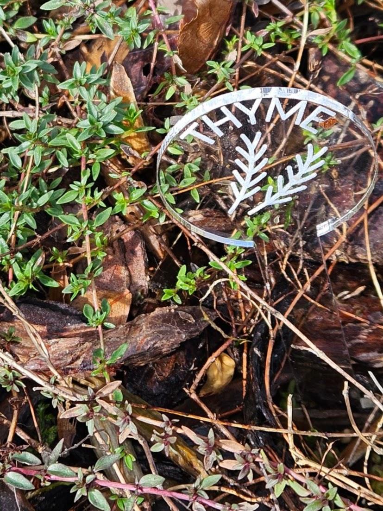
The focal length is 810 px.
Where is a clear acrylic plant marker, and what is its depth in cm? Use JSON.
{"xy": [266, 165], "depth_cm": 21.1}
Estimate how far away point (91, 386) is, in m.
0.230
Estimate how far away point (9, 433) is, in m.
0.227
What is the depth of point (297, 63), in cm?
24.2
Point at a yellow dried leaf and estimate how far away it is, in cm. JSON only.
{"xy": [128, 97], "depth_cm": 24.1}
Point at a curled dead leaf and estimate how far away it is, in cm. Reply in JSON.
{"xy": [218, 375], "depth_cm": 24.6}
